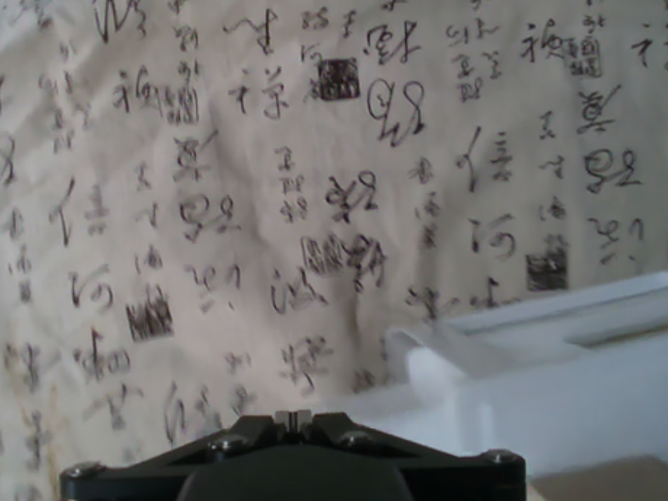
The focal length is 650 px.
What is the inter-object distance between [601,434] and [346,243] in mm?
235

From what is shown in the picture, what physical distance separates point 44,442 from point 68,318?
0.301ft

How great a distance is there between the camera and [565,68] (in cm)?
50.3

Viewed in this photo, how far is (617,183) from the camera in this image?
506 millimetres

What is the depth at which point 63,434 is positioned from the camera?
47.6 cm

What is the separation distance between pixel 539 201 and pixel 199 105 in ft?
0.866

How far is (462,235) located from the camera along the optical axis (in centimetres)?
49.7

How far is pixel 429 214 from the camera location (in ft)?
1.619

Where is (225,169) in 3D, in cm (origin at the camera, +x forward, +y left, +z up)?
(48.1, 8.0, 6.0)

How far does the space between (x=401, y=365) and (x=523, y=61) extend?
0.807 ft

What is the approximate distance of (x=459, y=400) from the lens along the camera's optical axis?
0.299m

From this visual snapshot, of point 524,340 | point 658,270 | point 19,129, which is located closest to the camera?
point 524,340

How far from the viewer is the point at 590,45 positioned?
505 millimetres

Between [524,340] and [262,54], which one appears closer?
[524,340]

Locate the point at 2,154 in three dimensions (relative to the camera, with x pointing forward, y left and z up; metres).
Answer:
(0.470, 0.242, 0.070)

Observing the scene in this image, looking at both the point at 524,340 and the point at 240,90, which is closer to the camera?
the point at 524,340

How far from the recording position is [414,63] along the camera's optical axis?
49.4 centimetres

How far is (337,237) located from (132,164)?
0.525ft

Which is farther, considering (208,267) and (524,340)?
(208,267)

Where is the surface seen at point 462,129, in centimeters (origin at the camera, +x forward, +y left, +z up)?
(49.6, -9.6, 9.0)

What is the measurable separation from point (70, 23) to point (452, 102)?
28.6 centimetres

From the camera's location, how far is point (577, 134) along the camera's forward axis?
0.504m

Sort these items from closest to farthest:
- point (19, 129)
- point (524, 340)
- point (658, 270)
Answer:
point (524, 340)
point (19, 129)
point (658, 270)
